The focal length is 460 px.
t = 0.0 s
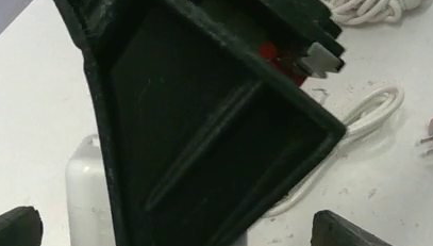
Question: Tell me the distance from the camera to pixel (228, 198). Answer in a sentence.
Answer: The estimated depth of pixel (228, 198) from the camera is 4.6 inches.

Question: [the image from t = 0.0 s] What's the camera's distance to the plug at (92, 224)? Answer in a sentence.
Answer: The z-distance from the camera to the plug at (92, 224) is 5.2 inches.

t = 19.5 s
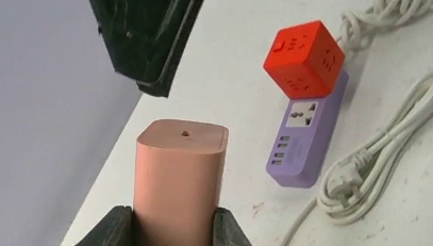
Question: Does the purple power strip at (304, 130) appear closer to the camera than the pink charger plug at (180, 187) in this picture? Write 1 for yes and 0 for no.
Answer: 0

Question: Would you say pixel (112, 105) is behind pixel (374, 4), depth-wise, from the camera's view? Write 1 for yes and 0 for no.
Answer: 1

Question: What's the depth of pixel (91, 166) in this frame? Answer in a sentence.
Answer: The camera sees pixel (91, 166) at a depth of 32.8 inches.

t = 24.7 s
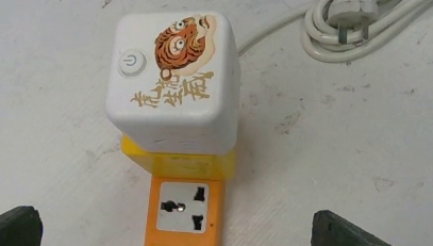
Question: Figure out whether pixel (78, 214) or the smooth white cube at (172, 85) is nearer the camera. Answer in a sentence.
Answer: Looking at the smooth white cube at (172, 85) and pixel (78, 214), the camera sits closer to the smooth white cube at (172, 85).

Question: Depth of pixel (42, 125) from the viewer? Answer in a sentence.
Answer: The depth of pixel (42, 125) is 14.9 inches.

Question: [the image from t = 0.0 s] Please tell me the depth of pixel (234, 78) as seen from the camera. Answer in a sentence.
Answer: The scene depth at pixel (234, 78) is 4.3 inches.

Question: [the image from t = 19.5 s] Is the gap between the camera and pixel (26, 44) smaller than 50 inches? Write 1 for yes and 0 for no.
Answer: 1

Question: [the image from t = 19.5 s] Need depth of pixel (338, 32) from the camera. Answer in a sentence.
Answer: Pixel (338, 32) lies at roughly 24.6 inches from the camera.

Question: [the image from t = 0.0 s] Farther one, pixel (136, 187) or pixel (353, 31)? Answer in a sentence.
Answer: Comparing pixel (136, 187) with pixel (353, 31), the object at greater depth is pixel (353, 31).

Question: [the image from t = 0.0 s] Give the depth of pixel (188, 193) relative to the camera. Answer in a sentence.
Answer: The distance from the camera to pixel (188, 193) is 4.6 inches.

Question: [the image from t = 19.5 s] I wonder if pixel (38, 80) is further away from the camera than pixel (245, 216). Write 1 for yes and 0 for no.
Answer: 1

